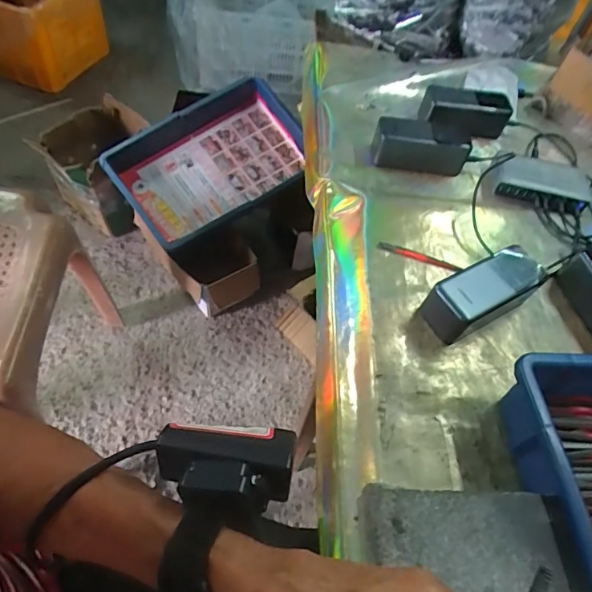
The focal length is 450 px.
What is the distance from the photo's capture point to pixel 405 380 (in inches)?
17.67

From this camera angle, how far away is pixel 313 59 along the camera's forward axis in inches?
30.65

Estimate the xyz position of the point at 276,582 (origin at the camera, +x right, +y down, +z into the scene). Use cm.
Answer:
(-0.8, 11.5, 18.2)

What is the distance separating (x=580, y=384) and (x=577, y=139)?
487 millimetres

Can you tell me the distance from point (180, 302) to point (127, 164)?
33.7 cm

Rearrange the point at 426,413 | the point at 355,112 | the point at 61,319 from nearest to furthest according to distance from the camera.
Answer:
the point at 426,413 → the point at 355,112 → the point at 61,319

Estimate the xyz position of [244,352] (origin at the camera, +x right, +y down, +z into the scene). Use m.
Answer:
(-0.118, 0.129, 1.033)

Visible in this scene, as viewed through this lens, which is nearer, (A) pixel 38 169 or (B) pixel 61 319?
(B) pixel 61 319

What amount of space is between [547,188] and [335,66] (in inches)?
15.65

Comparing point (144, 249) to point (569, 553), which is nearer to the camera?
point (569, 553)

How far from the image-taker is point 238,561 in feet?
0.630

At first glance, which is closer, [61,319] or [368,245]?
[368,245]

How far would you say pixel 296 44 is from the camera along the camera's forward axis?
53.63 inches

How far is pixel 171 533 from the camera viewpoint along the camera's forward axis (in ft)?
0.688

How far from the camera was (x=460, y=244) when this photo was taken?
558 mm

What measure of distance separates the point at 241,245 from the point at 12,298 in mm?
502

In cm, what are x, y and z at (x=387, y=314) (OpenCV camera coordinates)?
(9.8, 1.9, 48.9)

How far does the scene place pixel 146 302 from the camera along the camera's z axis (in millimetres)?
1077

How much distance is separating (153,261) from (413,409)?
0.834 metres

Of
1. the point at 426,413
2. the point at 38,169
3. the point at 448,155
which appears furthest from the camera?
the point at 38,169

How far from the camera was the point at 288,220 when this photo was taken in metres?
1.010

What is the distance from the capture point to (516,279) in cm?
47.3

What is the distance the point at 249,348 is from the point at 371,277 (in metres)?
0.575
